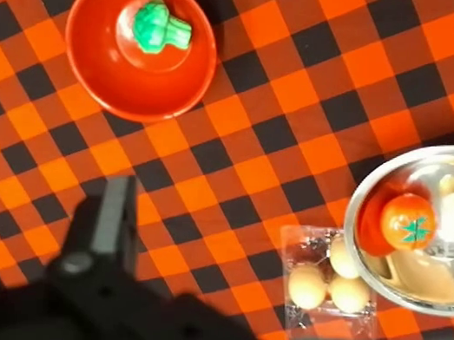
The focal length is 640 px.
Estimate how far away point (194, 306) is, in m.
0.096
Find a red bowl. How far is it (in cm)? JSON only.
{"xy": [148, 88], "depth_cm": 70.8}
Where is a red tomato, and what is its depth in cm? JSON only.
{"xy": [406, 214], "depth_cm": 65.1}
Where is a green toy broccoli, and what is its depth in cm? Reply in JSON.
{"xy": [159, 29], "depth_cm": 62.3}
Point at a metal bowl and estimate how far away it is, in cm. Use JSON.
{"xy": [425, 279], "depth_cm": 68.6}
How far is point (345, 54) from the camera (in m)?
0.658
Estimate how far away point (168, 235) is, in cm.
81.6
